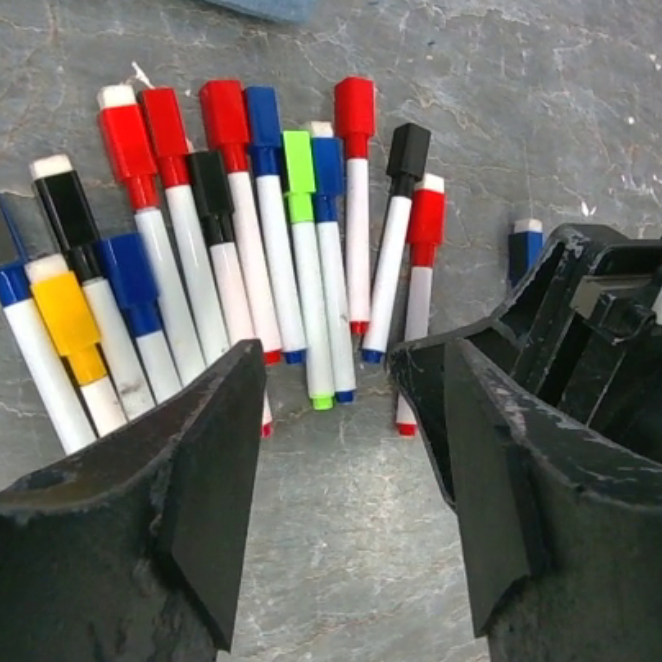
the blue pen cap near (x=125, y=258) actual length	3.3 cm
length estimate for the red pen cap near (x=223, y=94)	3.3 cm
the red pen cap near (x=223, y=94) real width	1.5 cm
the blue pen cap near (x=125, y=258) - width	1.3 cm
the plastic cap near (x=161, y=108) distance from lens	21.6 cm
